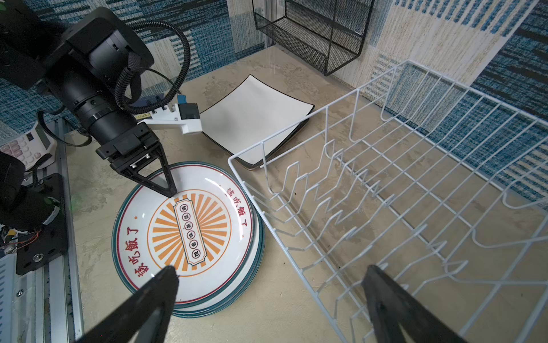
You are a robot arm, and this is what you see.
Q: Which has the lower depth value, the dish rack at (385, 193) or the square plates at (255, 119)? Reply in plain English.
A: The dish rack, it seems.
Q: depth of point (386, 108)
Reply in plain English.
A: Maybe 20.8 inches.
Q: distance from the dish rack at (385, 193) to point (236, 82)? Reply in plain English.
A: Best guess: 19.8 inches.
Q: What's the length of the vector from the square plates at (255, 119) to point (225, 130)? Reply in plain English.
A: That's roughly 2.9 inches.
Q: 28 inches — is point (225, 130) closer than that to the camera? Answer yes or no.
A: Yes
Q: Judging by depth only, is point (479, 193) nearer to the viewer than point (236, 82)? Answer yes or no.
A: Yes
Q: What's the length of the vector from point (479, 193) to point (386, 108)? Reply in plain English.
A: Just about 10.6 inches.
Q: Work out which of point (457, 88) and point (202, 79) is closer to the camera. Reply in plain English.
A: Point (457, 88), I think.
